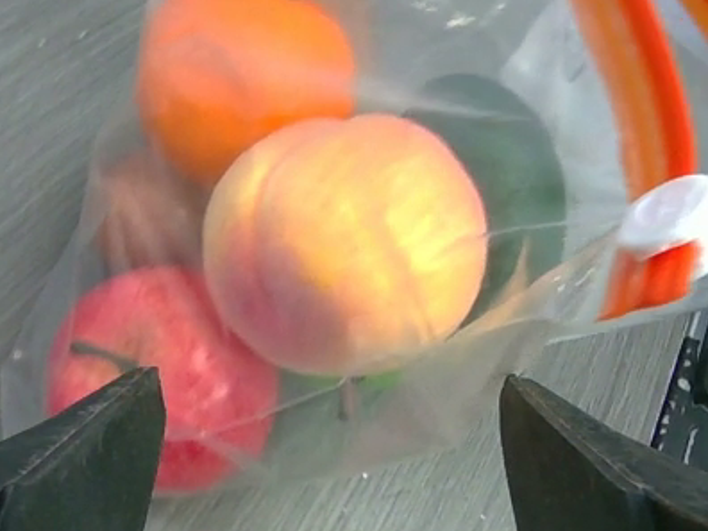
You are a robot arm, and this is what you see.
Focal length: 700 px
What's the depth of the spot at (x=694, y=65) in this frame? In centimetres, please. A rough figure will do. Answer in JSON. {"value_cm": 61}
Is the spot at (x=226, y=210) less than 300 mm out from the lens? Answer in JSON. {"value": true}
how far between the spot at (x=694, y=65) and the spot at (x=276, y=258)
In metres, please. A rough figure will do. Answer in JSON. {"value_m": 0.56}
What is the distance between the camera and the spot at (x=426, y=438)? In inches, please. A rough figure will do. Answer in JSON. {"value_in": 13}
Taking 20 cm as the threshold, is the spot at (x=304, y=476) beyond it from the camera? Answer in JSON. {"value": true}
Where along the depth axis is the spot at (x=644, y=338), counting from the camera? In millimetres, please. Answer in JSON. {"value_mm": 420}
